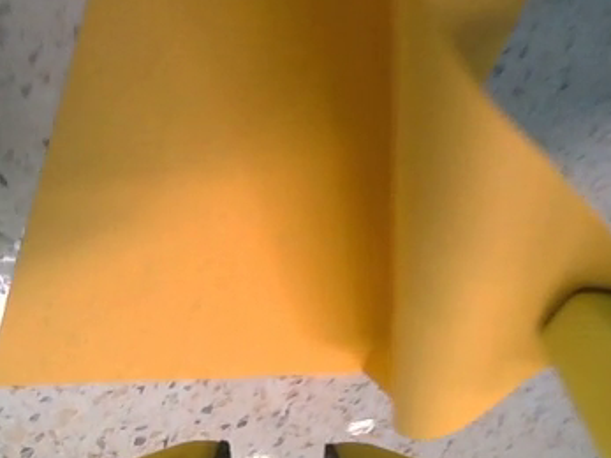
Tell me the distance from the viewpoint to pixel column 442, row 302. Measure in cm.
The camera is 12.2 cm from pixel column 442, row 302.
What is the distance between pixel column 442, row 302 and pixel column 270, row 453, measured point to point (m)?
I get 0.074 m.
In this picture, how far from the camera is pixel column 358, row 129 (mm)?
146 mm from the camera.
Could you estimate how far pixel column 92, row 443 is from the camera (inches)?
5.3 in.
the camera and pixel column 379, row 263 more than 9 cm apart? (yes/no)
yes
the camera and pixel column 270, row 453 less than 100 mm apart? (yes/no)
no
